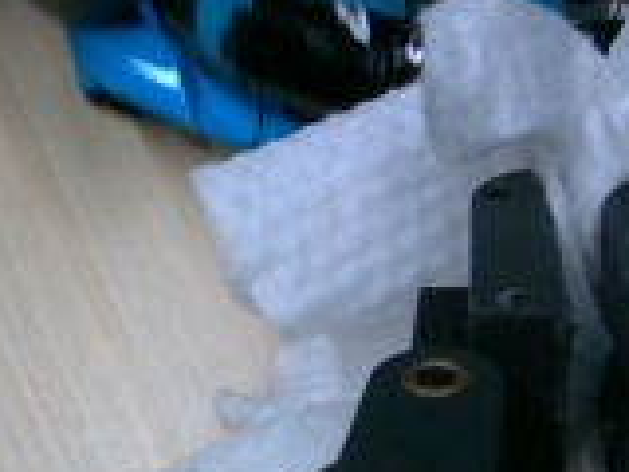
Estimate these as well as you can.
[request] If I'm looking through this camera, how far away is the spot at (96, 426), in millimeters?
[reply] 155 mm
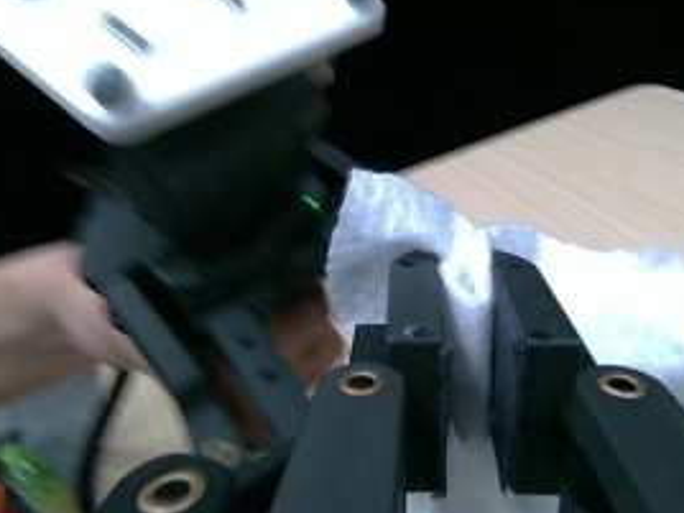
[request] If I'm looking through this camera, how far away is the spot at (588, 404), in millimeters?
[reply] 61 mm
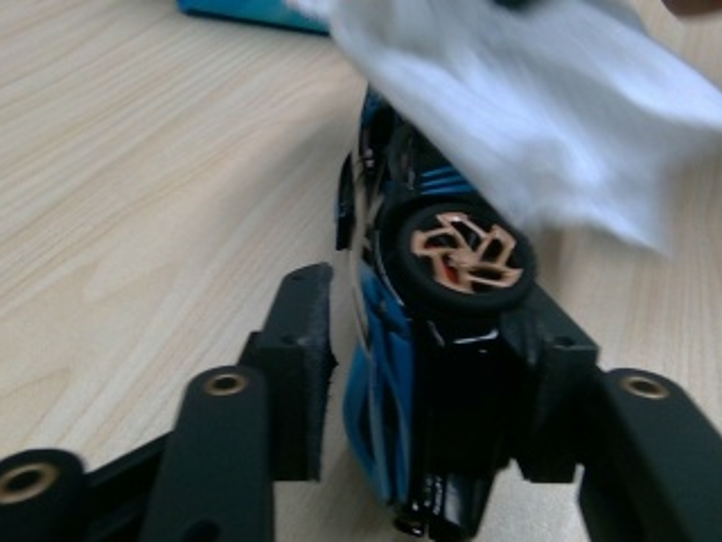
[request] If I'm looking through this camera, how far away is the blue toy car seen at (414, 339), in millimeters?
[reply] 73 mm
